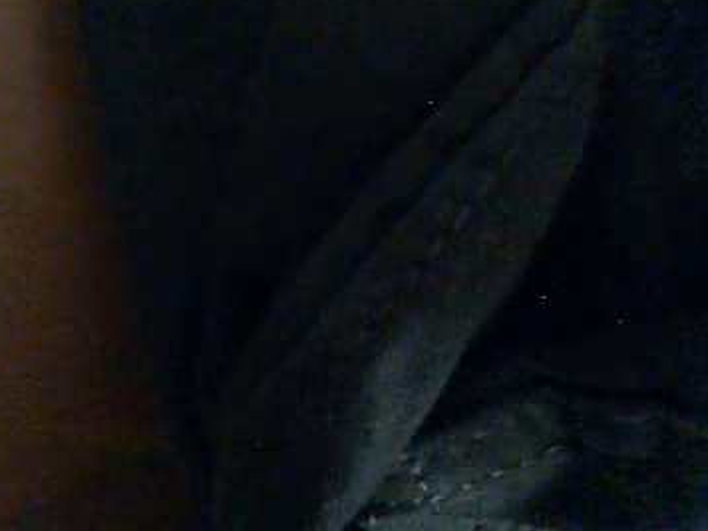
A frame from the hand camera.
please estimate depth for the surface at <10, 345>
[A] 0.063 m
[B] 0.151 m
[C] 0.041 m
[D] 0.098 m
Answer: A
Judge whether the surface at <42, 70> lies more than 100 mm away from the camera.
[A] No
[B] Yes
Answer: A
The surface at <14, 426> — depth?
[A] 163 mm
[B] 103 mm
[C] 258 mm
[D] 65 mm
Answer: D
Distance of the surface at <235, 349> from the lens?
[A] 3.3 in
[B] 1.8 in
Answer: A
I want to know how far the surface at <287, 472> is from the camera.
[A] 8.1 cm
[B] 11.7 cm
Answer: A
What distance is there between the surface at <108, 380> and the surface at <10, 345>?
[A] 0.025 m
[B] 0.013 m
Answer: B
